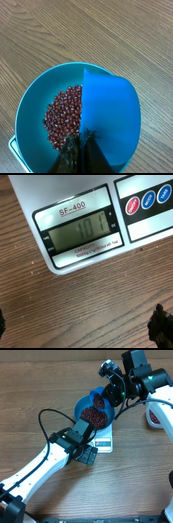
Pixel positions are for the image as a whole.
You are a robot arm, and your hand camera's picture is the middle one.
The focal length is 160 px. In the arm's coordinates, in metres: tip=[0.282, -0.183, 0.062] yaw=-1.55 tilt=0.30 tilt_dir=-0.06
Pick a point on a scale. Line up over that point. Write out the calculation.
Scale: at (66, 190)
Going straight down, the gripper lands at: (78, 283)
Offset right in the image ≈ -0.011 m
Offset up in the image ≈ 0.086 m
Image right, in the arm's axes = (cos(yaw), sin(yaw)) = (cos(-1.55), sin(-1.55)) = (0.021, -1.000)
Image up, in the arm's axes = (-sin(yaw), cos(yaw)) = (1.000, 0.021)
Move = offset right × image right + offset up × image up = -0.011 × (0.021, -1.000) + 0.086 × (1.000, 0.021) = (0.086, 0.013) m
Target = tip + move = (0.282, -0.183) + (0.086, 0.013) = (0.368, -0.170) m
Distance to move = √(0.086² + 0.013²) = 0.087 m
Lined up to begin with (within 0.02 m)? 0.087 ≥ 0.02, so no
